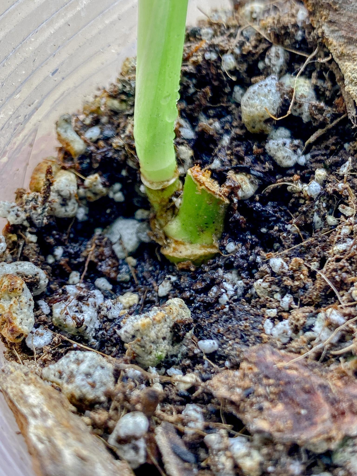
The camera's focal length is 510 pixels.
[request] From the camera's point of view, is the green plant stem at [196, 219] more than 40 mm away? Reply YES or NO.
[reply] YES
[request] Tell me the distance from the viewpoint to the white perlite piece at [154, 332]. Use mm. Digits only.
[reply] 81
[request] does the small white pebble at [132, 425] sit closer to the lens than the thin brown root at [294, 89] does
Reply YES or NO.
[reply] YES
[request] how far away is the white perlite piece at [154, 332] from the small white pebble at [132, 425]
Use mm. Digits only.
[reply] 16
[request] Tell me the distance from the viewpoint to the spot at [72, 371]. Use mm. Digits only.
[reply] 77
